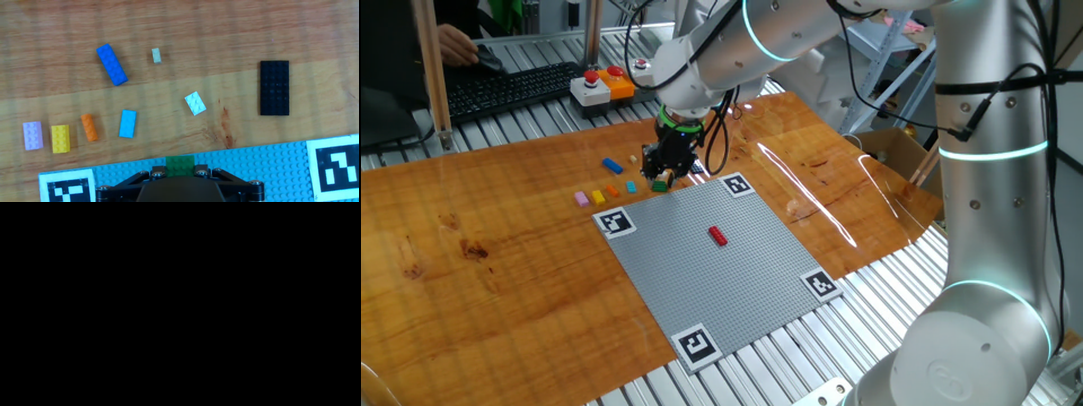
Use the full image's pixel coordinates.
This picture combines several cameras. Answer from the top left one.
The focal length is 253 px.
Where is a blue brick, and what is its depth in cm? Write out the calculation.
Pixel: (113, 64)
Endpoints: (101, 46), (121, 84)
Size in the image = √((121 - 101)² + (84 - 46)²) = 43 px
True size ≈ 4.8 cm
Depth = focal length × true size / size in the image = 253 × 4.8 / 43 = 28.2 cm
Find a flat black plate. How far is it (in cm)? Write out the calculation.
Pixel: (274, 87)
Endpoints: (274, 60), (274, 115)
Size in the image = 115 - 60 = 55 px
True size ≈ 6.1 cm
Depth = focal length × true size / size in the image = 253 × 6.1 / 55 = 28.1 cm
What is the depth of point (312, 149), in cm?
28.5
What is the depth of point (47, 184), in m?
0.287
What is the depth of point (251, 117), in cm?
29.2
